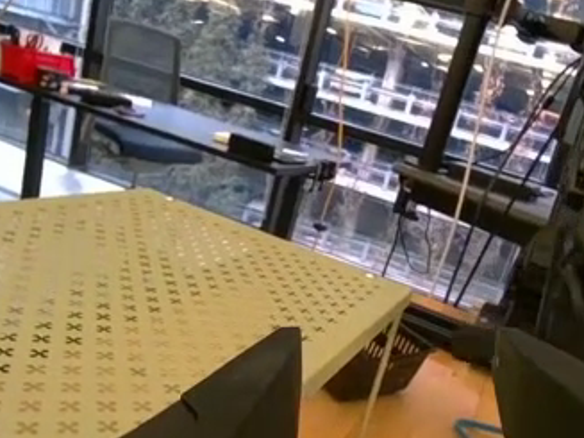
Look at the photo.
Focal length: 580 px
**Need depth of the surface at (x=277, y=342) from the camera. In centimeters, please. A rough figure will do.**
10

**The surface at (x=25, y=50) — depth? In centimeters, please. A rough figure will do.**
243

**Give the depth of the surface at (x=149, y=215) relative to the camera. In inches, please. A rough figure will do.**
16

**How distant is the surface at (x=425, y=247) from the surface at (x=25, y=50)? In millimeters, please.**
1931

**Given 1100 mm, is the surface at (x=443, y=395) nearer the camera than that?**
yes

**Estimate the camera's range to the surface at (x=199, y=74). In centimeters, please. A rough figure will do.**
370

